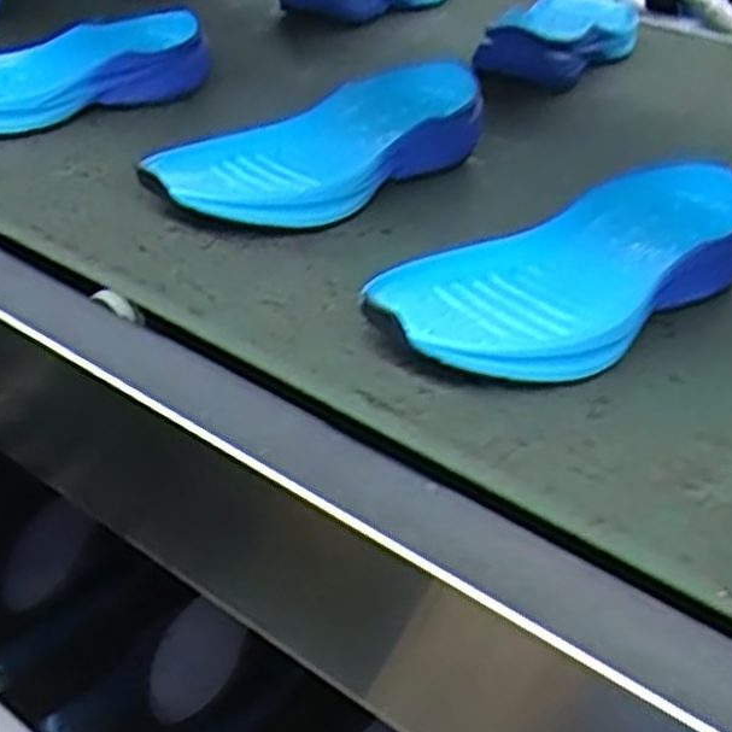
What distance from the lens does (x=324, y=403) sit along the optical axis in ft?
1.368

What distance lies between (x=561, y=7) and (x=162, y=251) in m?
0.597

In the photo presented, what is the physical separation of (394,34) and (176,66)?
1.019ft

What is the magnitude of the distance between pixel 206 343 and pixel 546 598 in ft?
0.662

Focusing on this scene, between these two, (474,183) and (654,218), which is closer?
(654,218)

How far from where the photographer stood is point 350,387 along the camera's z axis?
16.75 inches

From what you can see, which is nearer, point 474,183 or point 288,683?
point 474,183

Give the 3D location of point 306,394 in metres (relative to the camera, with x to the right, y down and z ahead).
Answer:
(-0.027, 0.013, 0.421)

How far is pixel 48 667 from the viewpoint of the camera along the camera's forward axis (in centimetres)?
81.1

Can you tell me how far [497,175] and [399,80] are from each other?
97 mm

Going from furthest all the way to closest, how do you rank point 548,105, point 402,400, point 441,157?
point 548,105 > point 441,157 > point 402,400

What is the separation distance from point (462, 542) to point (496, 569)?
16mm

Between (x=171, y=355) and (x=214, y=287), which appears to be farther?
(x=214, y=287)

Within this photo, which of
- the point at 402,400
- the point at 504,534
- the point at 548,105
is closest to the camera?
the point at 504,534

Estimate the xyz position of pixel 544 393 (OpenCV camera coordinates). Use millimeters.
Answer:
(79, 13, 438)

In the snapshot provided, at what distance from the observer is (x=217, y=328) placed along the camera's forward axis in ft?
1.485

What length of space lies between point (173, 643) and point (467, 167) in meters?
0.479

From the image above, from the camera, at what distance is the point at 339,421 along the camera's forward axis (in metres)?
0.406

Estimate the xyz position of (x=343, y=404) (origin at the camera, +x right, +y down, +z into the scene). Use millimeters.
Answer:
(-11, 17, 417)

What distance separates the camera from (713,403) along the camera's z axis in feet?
1.481

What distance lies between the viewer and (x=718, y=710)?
295 mm

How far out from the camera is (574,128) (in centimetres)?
73.7

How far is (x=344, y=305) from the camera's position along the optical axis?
19.16 inches
